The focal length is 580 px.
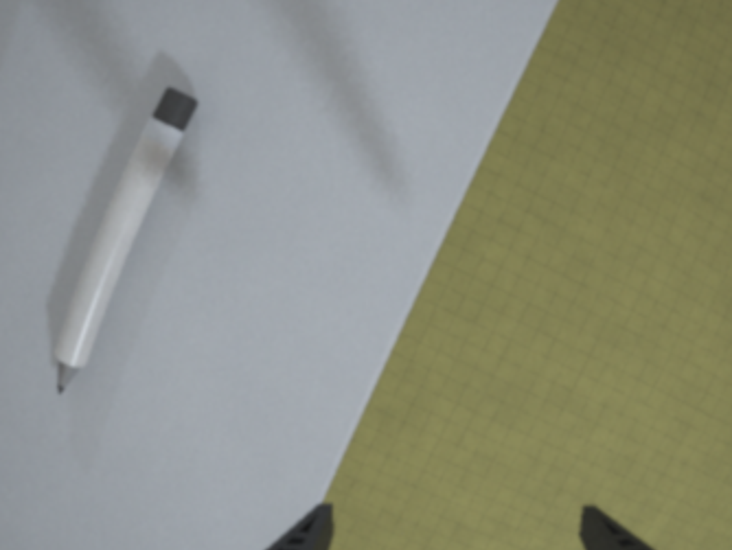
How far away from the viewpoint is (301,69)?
23.6 cm

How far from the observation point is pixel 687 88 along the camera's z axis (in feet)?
3.113

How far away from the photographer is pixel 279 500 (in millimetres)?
245

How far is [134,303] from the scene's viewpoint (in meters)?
0.249

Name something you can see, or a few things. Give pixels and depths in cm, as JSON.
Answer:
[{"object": "marker", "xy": [121, 231], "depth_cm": 23.3}]

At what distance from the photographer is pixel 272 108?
23.8 centimetres

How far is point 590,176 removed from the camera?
98.0 centimetres

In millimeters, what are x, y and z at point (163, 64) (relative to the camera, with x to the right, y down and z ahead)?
(-93, -96, 243)

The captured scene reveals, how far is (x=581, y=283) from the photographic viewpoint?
99.0cm

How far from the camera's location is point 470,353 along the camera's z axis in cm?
101.9

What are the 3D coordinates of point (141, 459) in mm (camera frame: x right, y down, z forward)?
(-108, 84, 253)
